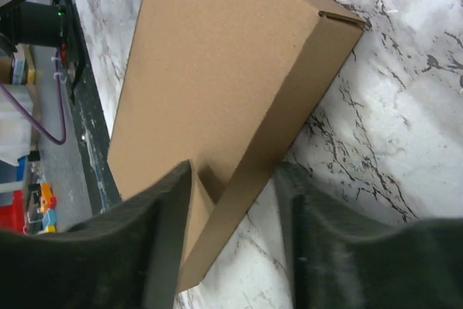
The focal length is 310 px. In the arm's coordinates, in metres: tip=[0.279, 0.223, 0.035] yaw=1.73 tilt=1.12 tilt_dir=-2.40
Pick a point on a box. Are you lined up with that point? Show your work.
Box: pixel (240, 47)
Going straight down, the gripper lands at: (234, 166)
Gap right in the image ≈ 0.019 m
Gap up in the image ≈ 0.053 m
Image right, in the arm's axes = (cos(yaw), sin(yaw)) = (cos(1.73), sin(1.73)) = (-0.159, 0.987)
Image up, in the arm's axes = (-sin(yaw), cos(yaw)) = (-0.987, -0.159)
Move = gap right * image right + gap up * image up = 0.019 * (-0.159, 0.987) + 0.053 * (-0.987, -0.159) = (-0.055, 0.010) m
New position = tip + move = (0.279, 0.223) + (-0.055, 0.010) = (0.224, 0.233) m
Length of the move = sqrt((-0.055)^2 + 0.010^2) = 0.056 m
Lined up (within 0.02 m)? 0.056 >= 0.02, so no
